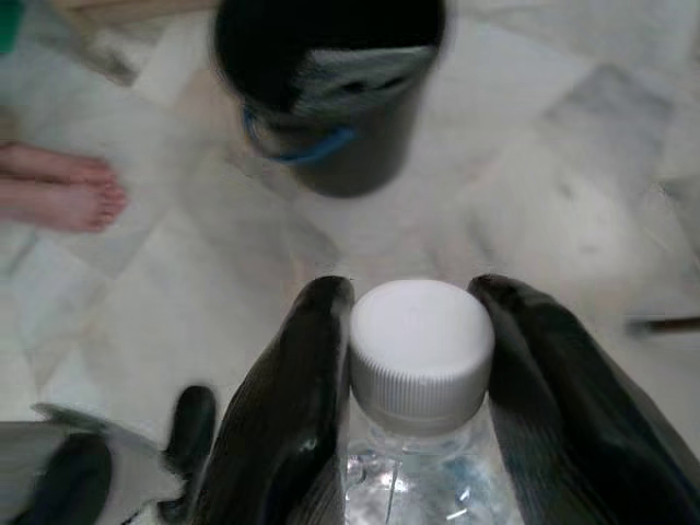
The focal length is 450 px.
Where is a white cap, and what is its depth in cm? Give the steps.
Position in the image: (421, 333)
Edge pixels: (422, 280), (422, 435)
Apparent size = 435 − 280 = 155 px
Actual size ≈ 3.0 cm
Distance from the camera = focal length × actual size / apparent size = 450 × 3.0 / 155 = 8.7 cm
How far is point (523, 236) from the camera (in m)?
0.72
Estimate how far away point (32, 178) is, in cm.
78.2
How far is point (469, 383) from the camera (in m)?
0.08
